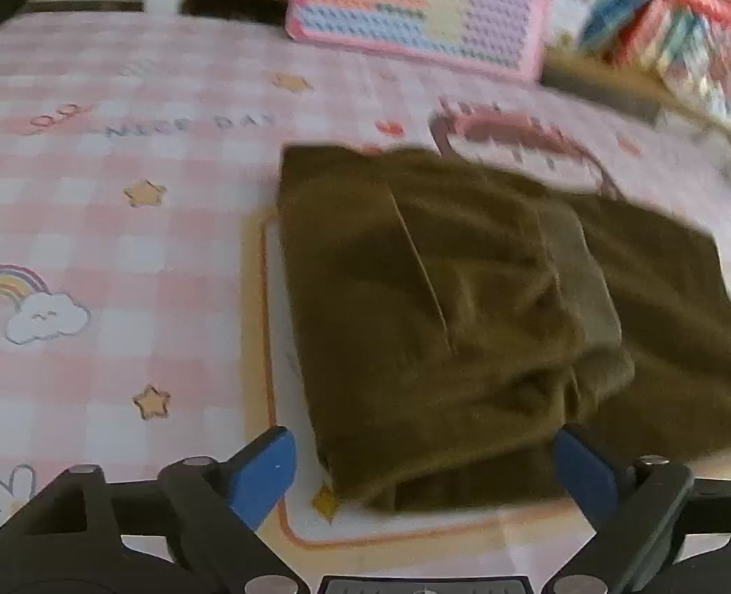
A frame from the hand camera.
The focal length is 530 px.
Q: From where this photo was taken, how far away is point (279, 85)? Measure in m. Use a full sentence.
A: Relative to the camera, point (279, 85) sits at a depth of 0.436 m.
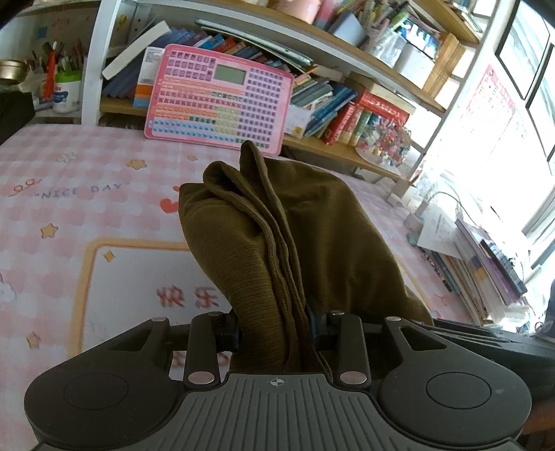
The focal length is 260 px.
Q: From where this photo was taken, how far away is point (367, 133)? Measure in m. Use a full sentence.
A: Relative to the camera, point (367, 133) sits at a depth of 0.696 m.
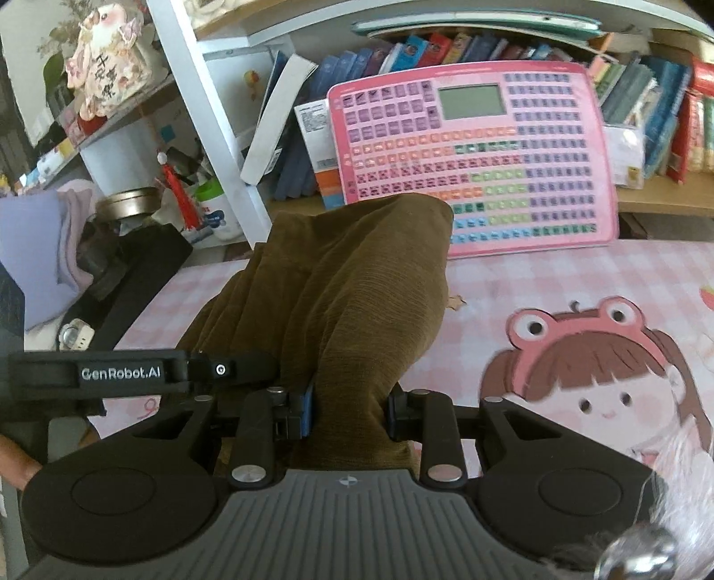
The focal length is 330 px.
Q: From where this photo was taken, how far away is point (198, 256)? Measure in m. Use a full sentence.
A: Relative to the camera, point (198, 256) sits at a depth of 0.566 m.
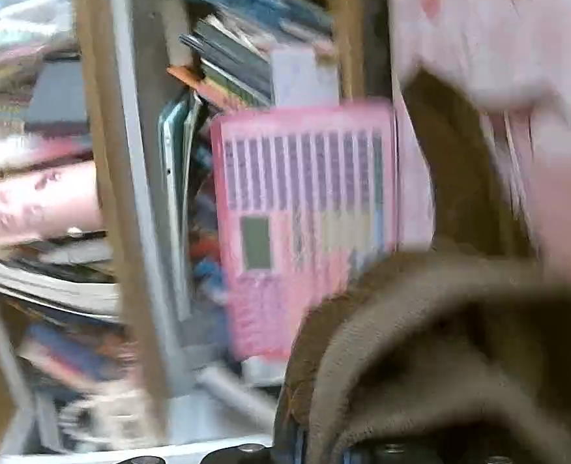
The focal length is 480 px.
Q: From where this photo was taken, how far away is point (315, 108)? Measure in m. Use a full sentence.
A: Relative to the camera, point (315, 108) sits at a depth of 0.518 m.
